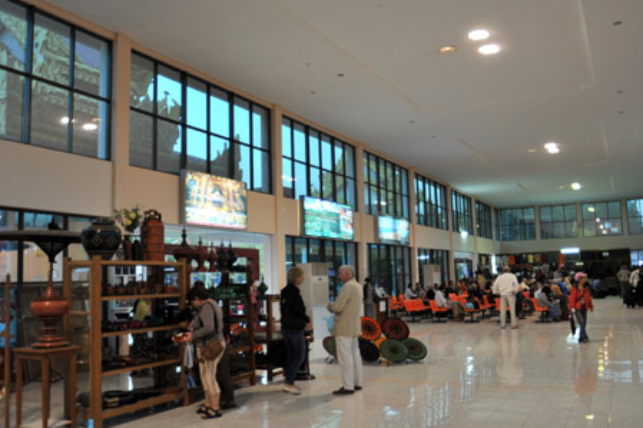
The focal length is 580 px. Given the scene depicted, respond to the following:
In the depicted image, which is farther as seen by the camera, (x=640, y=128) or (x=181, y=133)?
(x=640, y=128)

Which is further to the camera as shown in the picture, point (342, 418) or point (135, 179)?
point (135, 179)

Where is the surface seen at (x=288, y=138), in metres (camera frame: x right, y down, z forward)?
(-0.87, -2.00, 15.28)

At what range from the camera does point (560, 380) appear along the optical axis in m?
7.59

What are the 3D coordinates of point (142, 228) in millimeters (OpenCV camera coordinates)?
(-2076, 165, 6722)

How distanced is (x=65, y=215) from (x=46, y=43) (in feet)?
8.88

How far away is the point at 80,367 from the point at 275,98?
7.52 m

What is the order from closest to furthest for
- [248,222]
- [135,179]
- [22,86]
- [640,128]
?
[22,86]
[135,179]
[248,222]
[640,128]

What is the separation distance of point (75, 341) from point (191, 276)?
276 centimetres

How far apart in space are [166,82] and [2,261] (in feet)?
15.5

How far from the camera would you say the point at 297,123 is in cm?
1577

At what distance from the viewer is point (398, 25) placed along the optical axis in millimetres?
9741

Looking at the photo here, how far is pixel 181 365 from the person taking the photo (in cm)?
667

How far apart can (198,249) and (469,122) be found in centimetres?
1126

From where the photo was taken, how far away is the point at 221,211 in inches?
473

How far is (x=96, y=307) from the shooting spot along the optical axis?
226 inches

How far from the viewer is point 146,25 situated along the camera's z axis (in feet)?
31.4

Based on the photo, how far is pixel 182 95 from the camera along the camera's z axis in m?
11.6

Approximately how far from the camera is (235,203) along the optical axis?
12458 millimetres

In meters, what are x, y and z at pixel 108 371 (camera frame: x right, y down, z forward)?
(-2.18, 1.61, 5.95)

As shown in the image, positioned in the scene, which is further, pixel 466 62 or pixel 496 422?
pixel 466 62

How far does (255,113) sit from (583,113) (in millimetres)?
8761

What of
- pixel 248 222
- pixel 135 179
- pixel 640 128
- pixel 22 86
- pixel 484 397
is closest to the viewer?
pixel 484 397
